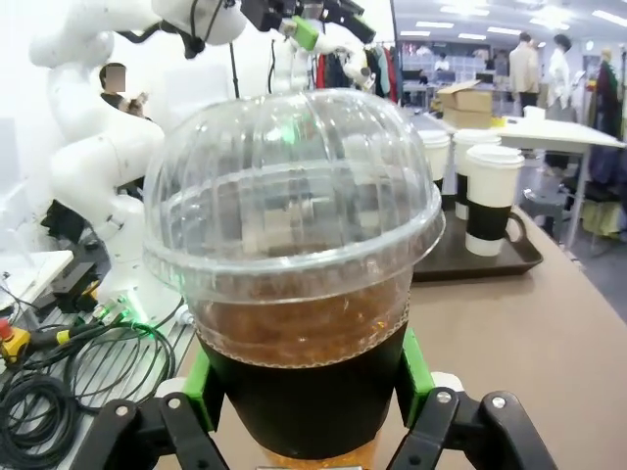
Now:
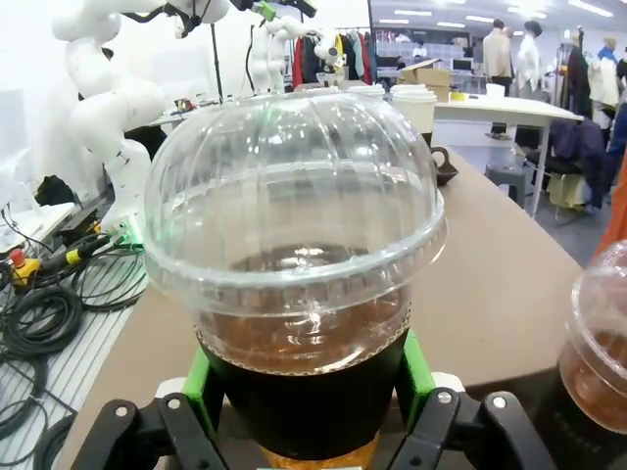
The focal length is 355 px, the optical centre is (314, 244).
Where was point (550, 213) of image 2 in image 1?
[586, 244]
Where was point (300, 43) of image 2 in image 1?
[323, 58]
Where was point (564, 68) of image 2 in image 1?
[592, 83]
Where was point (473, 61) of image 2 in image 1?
[495, 74]
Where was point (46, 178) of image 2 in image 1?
[54, 202]
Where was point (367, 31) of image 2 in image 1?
[392, 46]
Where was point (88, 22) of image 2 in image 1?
[71, 43]
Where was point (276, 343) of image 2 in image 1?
moved
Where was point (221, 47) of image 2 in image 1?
[240, 63]
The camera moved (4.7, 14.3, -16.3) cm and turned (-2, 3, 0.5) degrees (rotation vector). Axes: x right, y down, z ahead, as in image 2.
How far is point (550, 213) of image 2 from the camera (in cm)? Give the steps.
Same point in image 1: (586, 244)
Lens distortion: too large to triangulate
Depth by eye ~ 244.9 cm
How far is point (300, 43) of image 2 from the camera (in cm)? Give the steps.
Same point in image 1: (323, 58)
Lens distortion: too large to triangulate
Depth by eye ~ 376.9 cm
